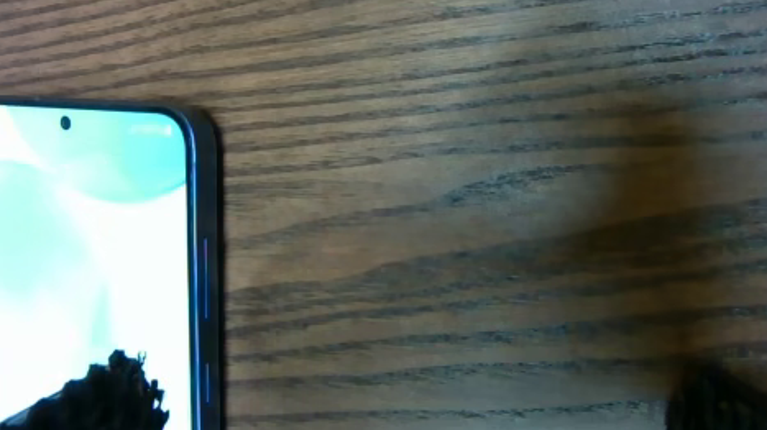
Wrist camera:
Query: Estimate how much forward motion is left before the fingertips draw level with the phone @ x=96, y=237.
Result: 3.8 cm
Query: Lateral offset direction of the phone @ x=96, y=237 relative to the TCP: left or right?
Result: left
